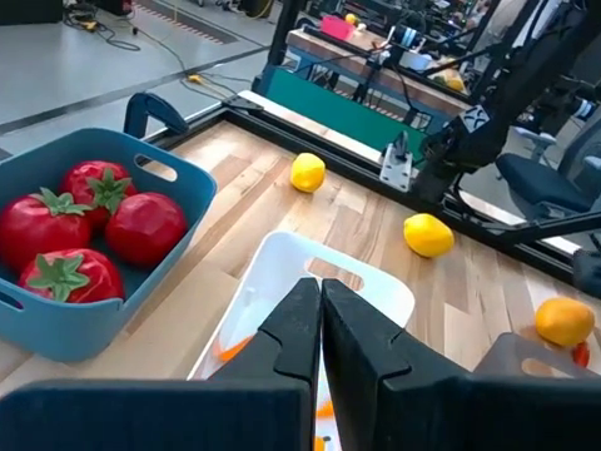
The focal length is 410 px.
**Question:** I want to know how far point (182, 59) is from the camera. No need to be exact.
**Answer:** 362 centimeters

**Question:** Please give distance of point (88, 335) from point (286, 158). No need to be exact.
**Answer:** 46 centimeters

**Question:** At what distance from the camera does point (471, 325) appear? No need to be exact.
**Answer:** 48 centimeters

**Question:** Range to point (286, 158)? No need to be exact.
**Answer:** 67 centimeters

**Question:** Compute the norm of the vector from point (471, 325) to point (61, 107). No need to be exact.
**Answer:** 256 centimeters

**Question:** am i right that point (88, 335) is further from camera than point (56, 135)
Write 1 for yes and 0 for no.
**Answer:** 0

